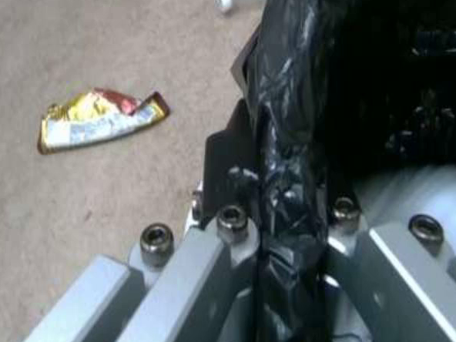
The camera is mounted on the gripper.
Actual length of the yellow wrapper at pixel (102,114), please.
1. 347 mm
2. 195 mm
2. 195 mm
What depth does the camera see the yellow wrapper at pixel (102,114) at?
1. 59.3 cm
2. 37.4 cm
1. 59.3 cm
